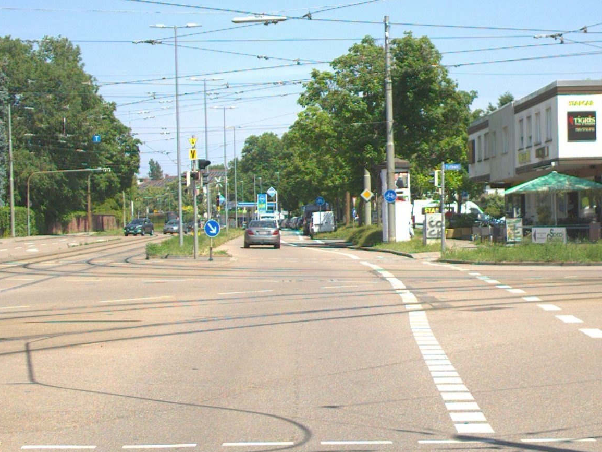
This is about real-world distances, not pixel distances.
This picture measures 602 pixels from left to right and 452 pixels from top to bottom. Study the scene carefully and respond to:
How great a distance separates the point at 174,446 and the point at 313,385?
4063 mm

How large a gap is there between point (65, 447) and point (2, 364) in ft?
22.5

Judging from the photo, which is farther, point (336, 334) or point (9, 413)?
point (336, 334)

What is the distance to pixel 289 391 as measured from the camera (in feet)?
50.8

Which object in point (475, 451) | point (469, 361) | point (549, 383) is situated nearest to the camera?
point (475, 451)

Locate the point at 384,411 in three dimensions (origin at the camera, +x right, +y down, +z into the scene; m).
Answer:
(0.65, 1.43, 13.91)

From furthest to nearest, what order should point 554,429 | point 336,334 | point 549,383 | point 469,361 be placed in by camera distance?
point 336,334
point 469,361
point 549,383
point 554,429

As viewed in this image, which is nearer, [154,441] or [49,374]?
[154,441]

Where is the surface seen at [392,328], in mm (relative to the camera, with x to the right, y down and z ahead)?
(1204, 1343, 23554)

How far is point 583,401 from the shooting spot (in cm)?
1441

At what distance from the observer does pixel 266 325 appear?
24.6m

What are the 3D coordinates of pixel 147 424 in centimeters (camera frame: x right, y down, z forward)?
(-115, 147, 1331)

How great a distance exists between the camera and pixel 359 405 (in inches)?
562

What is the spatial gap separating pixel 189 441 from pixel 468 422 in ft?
7.22

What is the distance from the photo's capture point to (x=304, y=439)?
12.3m

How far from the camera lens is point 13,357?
1935 centimetres

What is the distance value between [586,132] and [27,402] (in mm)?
63626

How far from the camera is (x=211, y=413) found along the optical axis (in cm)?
1393

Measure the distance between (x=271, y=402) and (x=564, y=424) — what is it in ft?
8.86

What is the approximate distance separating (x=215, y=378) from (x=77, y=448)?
193 inches

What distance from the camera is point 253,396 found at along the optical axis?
15094 millimetres

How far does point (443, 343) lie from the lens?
21.0 metres
